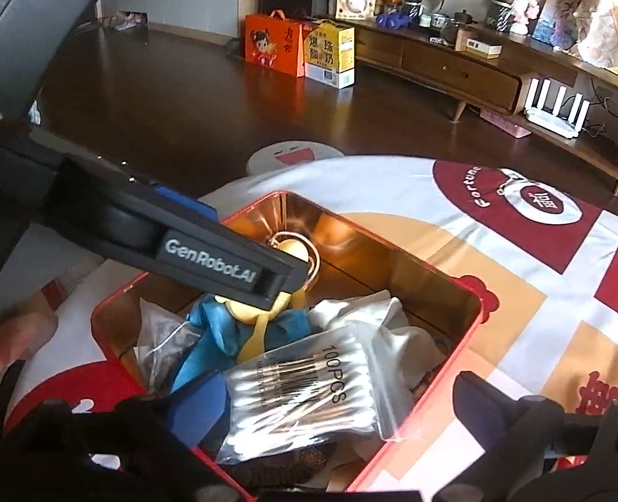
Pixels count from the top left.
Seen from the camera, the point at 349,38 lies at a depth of 71.3 inches.
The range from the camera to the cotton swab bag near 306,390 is 7.7 inches.
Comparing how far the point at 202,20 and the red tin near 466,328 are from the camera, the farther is the point at 202,20.
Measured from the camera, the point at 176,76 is 87.2 inches away.
